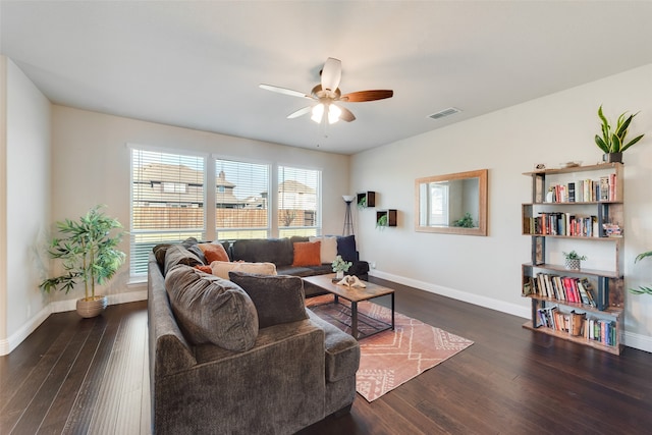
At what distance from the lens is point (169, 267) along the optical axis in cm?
223

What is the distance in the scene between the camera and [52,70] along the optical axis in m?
2.75

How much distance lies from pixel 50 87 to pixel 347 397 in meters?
4.42

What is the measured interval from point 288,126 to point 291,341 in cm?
358

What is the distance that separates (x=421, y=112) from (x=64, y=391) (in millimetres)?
4577

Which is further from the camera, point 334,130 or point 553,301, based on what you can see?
point 334,130

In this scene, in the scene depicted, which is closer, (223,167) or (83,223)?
(83,223)

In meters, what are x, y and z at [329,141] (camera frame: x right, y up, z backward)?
(0.07, 1.46, -5.20)

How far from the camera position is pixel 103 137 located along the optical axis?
3891mm

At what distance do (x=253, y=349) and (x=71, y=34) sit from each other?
112 inches

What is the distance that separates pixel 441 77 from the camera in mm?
2834

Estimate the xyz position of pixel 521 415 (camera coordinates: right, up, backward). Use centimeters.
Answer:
(129, -131, -180)

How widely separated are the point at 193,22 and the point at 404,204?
13.5 ft

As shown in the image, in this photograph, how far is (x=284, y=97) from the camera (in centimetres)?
330

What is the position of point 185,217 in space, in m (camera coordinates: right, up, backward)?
(-2.32, 0.00, -4.52)

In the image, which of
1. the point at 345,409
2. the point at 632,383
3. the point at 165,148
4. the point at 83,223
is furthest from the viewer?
the point at 165,148

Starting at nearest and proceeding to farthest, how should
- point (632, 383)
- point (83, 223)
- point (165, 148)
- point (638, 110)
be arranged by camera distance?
point (632, 383) < point (638, 110) < point (83, 223) < point (165, 148)

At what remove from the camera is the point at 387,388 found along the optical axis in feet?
6.76

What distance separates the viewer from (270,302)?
169 centimetres

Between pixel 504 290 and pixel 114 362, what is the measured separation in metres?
4.48

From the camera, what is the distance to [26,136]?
2908 mm

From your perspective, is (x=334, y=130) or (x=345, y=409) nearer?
(x=345, y=409)

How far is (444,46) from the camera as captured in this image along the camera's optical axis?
2.31m
